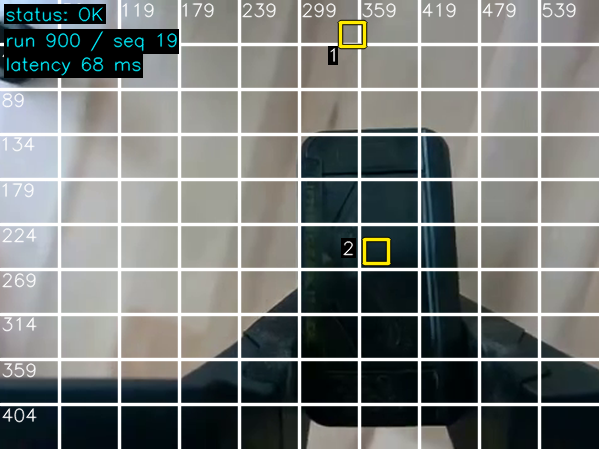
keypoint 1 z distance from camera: 0.168 metres
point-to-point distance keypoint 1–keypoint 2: 0.122 metres
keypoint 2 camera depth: 0.081 metres
